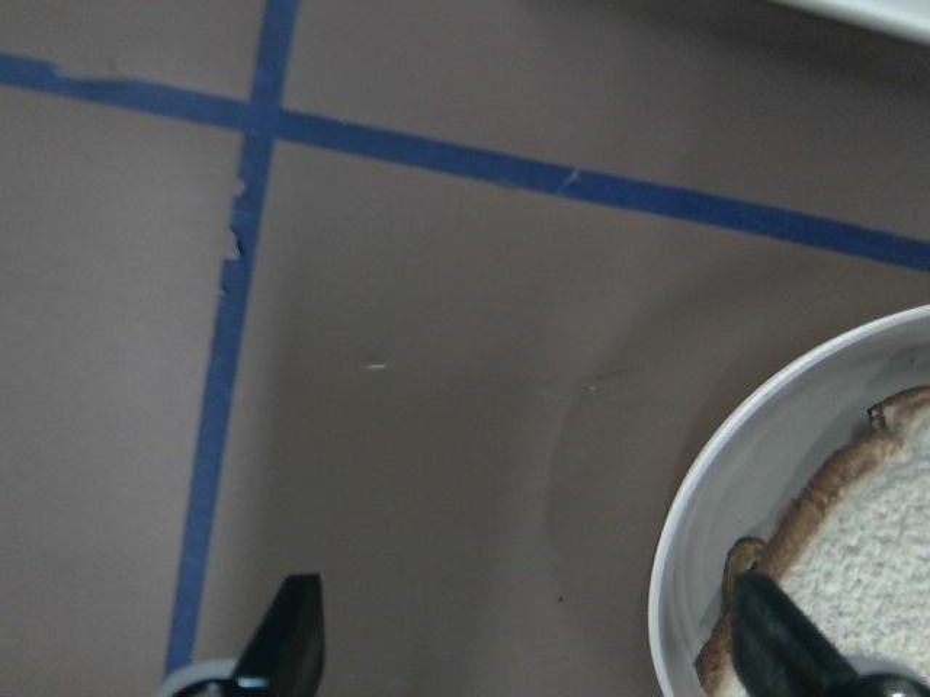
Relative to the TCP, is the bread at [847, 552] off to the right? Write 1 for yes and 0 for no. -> 1
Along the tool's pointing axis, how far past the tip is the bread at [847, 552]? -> 64 millimeters forward.
